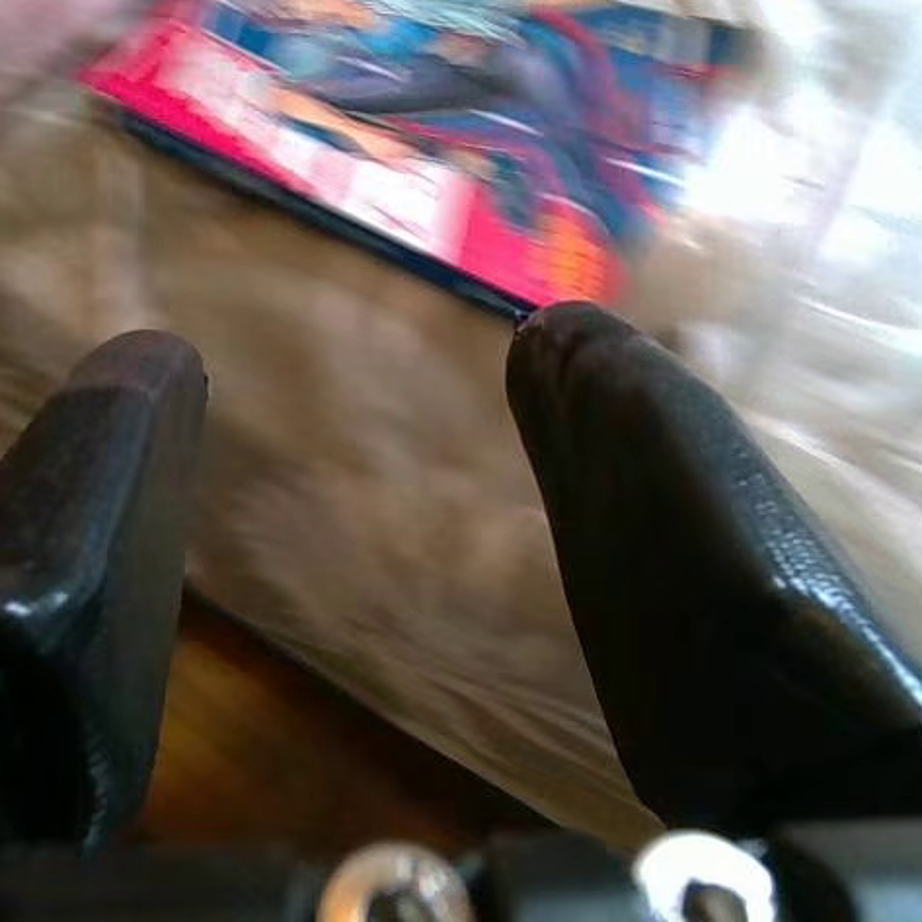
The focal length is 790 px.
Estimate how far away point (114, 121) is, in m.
0.306
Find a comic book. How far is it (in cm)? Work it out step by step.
Position in the image: (501, 137)
Edges: (122, 45), (682, 185)
Apparent size = √((682 - 122)² + (185 - 45)²) = 577 px
Physical size ≈ 22.4 cm
Depth = focal length · physical size / apparent size = 790 · 22.4 / 577 = 30.7 cm
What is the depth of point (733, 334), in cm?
25.2
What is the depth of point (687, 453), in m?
0.064
